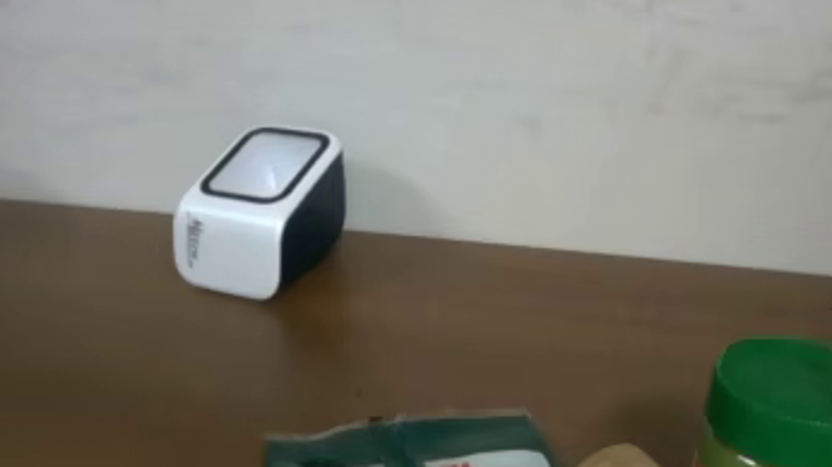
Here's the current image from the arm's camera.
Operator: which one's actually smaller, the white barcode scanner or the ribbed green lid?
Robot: the ribbed green lid
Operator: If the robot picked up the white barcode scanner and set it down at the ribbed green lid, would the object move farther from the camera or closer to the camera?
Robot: closer
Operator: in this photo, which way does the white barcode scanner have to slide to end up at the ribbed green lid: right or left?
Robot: right
